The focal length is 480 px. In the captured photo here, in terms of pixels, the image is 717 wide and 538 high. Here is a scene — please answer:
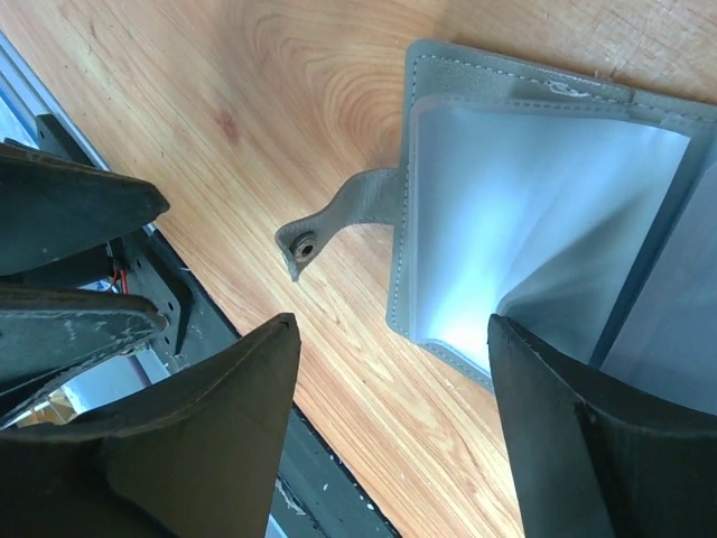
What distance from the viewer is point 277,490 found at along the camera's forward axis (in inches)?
12.45

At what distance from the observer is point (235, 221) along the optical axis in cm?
24.6

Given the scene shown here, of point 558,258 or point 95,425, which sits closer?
point 95,425

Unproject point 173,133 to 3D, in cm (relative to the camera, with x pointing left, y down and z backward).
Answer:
(9.7, -7.1, -26.0)

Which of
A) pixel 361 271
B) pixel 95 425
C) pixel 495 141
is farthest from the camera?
pixel 361 271

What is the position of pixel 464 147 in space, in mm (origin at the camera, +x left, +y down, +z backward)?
(-28, -32, -126)

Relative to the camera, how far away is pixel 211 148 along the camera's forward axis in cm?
23.8

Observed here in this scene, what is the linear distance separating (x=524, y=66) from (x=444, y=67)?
0.077 ft

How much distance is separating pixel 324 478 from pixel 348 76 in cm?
21.6

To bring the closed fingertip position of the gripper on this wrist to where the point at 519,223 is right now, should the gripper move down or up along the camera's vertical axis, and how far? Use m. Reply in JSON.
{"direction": "up", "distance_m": 0.029}

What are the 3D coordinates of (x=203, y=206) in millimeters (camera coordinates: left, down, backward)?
(83, -33, -265)

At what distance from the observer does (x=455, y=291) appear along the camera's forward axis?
0.15 meters

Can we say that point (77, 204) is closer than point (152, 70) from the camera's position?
Yes

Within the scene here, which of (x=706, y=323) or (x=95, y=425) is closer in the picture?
(x=95, y=425)

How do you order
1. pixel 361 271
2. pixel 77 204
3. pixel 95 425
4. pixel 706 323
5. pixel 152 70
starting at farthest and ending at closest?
1. pixel 152 70
2. pixel 361 271
3. pixel 77 204
4. pixel 706 323
5. pixel 95 425

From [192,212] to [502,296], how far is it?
0.20 metres

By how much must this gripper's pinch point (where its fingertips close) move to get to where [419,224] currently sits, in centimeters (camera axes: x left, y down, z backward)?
(-1.2, -3.1, 0.4)

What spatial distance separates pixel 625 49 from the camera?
10.1cm

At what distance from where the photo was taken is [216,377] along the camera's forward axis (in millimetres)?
95

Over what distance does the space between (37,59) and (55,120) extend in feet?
0.14

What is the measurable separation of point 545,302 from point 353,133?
0.286 feet

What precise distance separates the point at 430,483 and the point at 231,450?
144 mm

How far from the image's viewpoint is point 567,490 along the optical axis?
0.08m

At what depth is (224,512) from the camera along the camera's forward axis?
0.09 m

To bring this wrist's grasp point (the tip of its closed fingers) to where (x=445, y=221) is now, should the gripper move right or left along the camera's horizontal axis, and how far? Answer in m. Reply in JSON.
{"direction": "right", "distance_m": 0.019}

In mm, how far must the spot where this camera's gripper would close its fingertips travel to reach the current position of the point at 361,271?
46

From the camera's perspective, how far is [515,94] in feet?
0.38
